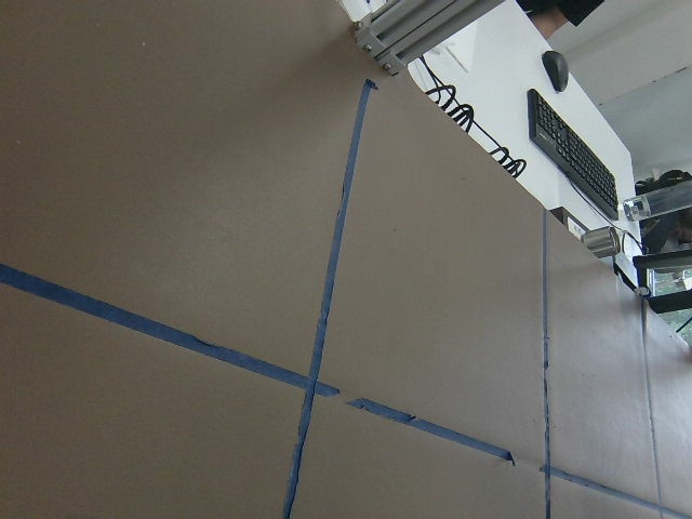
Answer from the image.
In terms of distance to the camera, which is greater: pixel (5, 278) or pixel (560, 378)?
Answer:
pixel (560, 378)
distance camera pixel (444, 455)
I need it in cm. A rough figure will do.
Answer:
51 cm
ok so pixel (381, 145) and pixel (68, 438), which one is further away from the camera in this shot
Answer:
pixel (381, 145)
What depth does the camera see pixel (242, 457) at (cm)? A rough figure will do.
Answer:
36 cm
